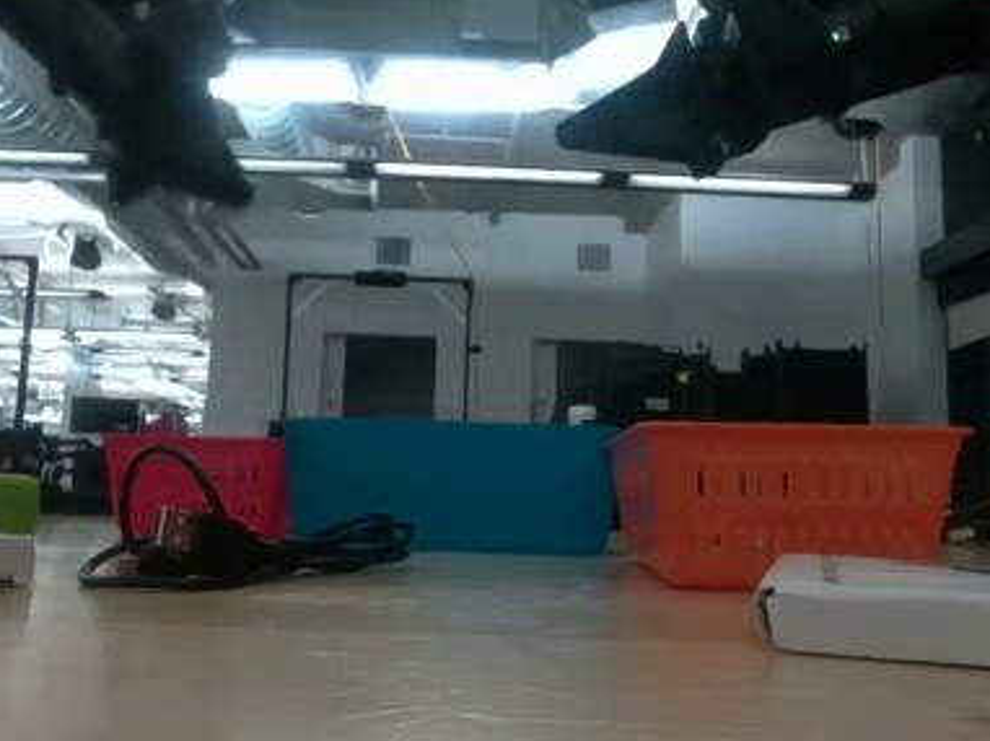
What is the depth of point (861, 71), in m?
0.40
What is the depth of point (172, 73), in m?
0.52
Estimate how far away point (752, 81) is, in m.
0.34
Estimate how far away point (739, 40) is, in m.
0.34
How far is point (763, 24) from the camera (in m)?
0.34
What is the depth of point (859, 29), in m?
0.40
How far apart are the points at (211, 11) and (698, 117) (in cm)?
28.8
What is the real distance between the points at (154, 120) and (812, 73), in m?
0.37
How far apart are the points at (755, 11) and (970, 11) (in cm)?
12.9
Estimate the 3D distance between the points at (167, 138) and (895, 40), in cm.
40.6
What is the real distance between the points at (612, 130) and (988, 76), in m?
0.18
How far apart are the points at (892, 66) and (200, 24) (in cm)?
38.2
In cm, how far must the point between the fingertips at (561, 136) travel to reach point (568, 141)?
0.7
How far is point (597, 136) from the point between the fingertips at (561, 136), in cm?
2.1
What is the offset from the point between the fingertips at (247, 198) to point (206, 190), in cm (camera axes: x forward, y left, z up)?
-0.2, 2.7, 0.5
